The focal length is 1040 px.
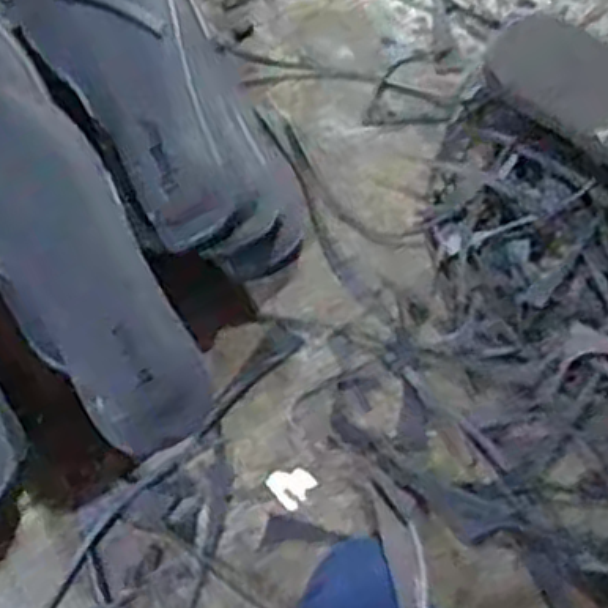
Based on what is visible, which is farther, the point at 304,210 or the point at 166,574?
the point at 304,210

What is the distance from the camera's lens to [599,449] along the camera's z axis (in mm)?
587

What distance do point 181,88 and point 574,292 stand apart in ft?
0.854

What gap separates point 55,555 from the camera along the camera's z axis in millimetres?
574

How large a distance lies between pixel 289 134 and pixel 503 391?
0.208m

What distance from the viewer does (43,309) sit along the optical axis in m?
0.564

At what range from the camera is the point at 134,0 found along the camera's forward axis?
632 millimetres

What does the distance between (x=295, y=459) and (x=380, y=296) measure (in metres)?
0.110

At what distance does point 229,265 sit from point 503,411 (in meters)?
0.180

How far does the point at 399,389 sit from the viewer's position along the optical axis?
0.604 metres

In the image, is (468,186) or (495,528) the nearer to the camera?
(495,528)

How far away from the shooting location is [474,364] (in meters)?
0.607

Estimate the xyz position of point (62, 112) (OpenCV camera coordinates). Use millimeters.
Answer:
(-144, -114, 610)

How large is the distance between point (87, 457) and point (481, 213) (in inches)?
10.80

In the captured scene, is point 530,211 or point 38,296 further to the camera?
point 530,211

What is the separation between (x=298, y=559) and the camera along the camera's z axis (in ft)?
1.881

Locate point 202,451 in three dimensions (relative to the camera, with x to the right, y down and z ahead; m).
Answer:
(-0.058, 0.084, 0.590)

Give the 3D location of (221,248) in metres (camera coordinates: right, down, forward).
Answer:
(-0.049, -0.033, 0.606)

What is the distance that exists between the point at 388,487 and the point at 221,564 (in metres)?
0.102

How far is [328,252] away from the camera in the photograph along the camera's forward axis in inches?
24.89

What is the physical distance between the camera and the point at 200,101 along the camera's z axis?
61.7 cm
